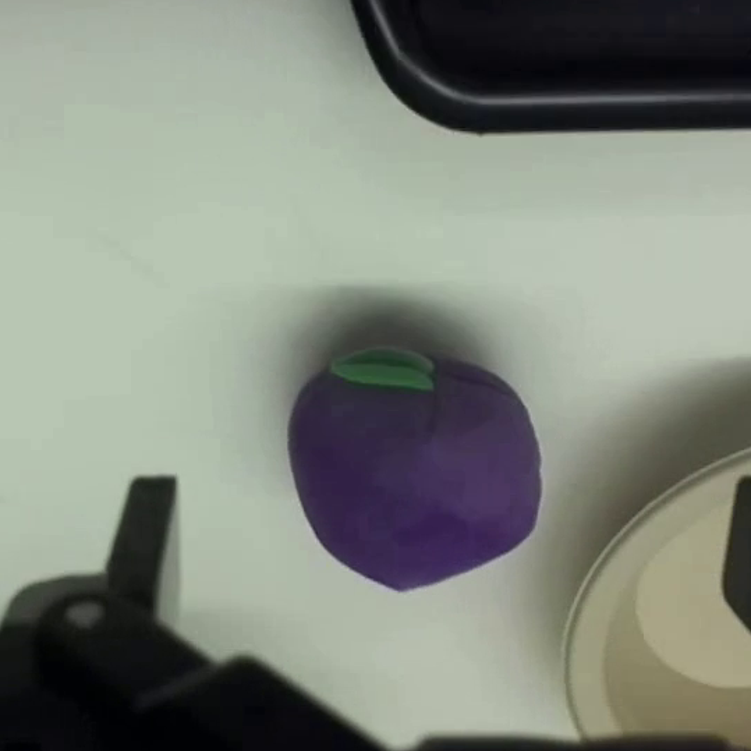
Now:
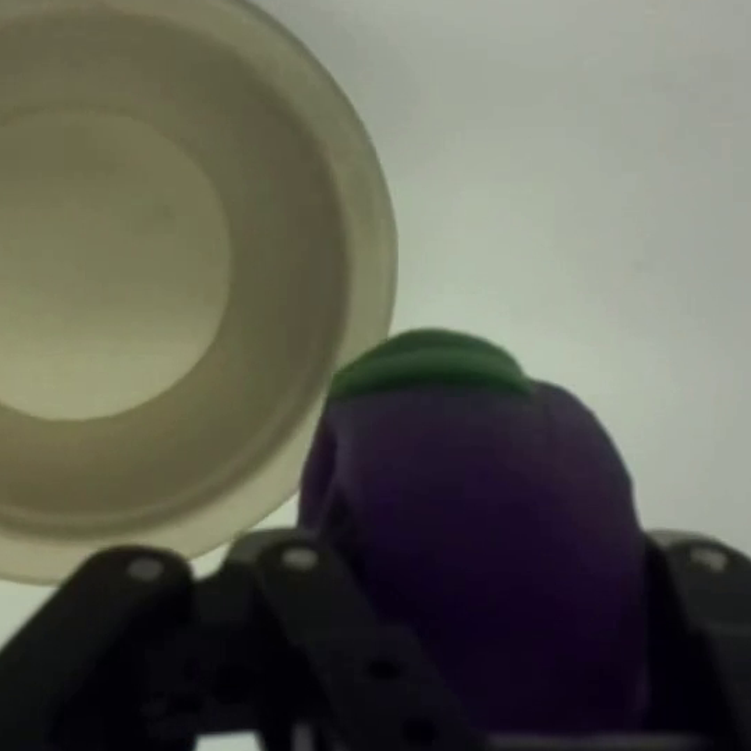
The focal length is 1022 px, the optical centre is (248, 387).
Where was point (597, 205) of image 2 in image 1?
out of view
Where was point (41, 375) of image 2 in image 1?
[710, 661]
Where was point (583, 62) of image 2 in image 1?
out of view
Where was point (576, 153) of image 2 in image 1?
out of view
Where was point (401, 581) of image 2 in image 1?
moved
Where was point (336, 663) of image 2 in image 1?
on the gripper
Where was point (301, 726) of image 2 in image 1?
on the gripper
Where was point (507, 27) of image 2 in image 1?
out of view
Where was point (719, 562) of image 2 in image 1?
on the gripper
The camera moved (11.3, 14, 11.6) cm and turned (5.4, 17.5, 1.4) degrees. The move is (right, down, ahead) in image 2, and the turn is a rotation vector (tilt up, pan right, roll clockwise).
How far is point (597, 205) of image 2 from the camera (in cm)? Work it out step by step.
Same point in image 1: out of view, so can't triangulate
Depth by eye ≈ 32.2 cm
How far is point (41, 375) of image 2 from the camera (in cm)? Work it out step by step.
Same point in image 1: (710, 661)
Lens distortion: small
Without the rotation = (710, 661) rotated by (-5.4, -17.5, -1.4) degrees = (385, 732)
Disparity in y = 732 - 375 = 357 px
Pixels from centre = 732 - 387 = 345 px
Depth = (focal length × move down - pixels from centre × move ahead) / disparity = (1022 × 14 - 345 × 11.6) / 357 = (14308 - 4002) / 357 = 10306 / 357 = 28.9 cm
